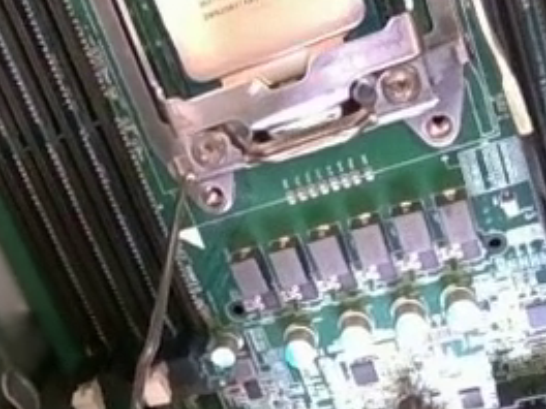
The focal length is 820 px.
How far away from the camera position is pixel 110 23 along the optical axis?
19.5cm

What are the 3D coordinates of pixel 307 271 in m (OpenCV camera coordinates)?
(0.008, 0.017, 0.207)

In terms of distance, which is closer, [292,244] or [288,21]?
[288,21]

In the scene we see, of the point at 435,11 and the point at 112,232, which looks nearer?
the point at 435,11

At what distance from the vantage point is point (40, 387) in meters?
0.22

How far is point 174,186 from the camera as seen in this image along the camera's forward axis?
0.21 m

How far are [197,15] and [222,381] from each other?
0.10m

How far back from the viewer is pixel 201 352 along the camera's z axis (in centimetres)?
21.4

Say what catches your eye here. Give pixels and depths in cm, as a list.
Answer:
- green board (520, 267): 20.4 cm

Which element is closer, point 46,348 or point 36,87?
point 36,87

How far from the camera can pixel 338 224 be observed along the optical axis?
0.675ft

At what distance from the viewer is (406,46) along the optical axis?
0.592ft

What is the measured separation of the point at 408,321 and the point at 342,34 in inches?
2.82

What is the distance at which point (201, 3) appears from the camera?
0.601 feet

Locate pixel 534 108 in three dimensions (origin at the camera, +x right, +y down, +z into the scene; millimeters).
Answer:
(57, -21, 187)

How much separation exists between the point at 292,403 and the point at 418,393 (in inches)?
1.36

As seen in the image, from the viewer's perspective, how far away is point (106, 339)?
0.22m

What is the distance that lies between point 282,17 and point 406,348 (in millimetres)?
91
